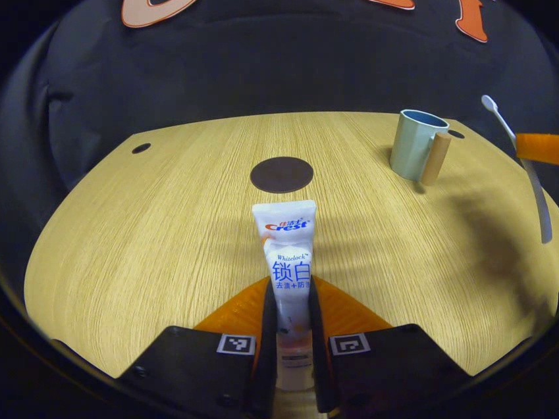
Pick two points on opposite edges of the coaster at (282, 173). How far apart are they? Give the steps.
Actual size ≈ 9.0 cm
Edge pixels: (250, 174), (313, 174)
Size in the image = 313 - 250 = 63 px
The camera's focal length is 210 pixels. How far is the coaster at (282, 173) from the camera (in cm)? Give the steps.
Depth = focal length · actual size / size in the image = 210 · 9.0 / 63 = 30.0 cm
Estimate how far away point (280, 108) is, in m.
0.512
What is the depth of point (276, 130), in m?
0.427
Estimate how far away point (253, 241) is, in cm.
20.9
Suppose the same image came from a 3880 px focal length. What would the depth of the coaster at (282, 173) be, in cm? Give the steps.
Depth = focal length · actual size / size in the image = 3880 · 9.0 / 63 = 554.3 cm
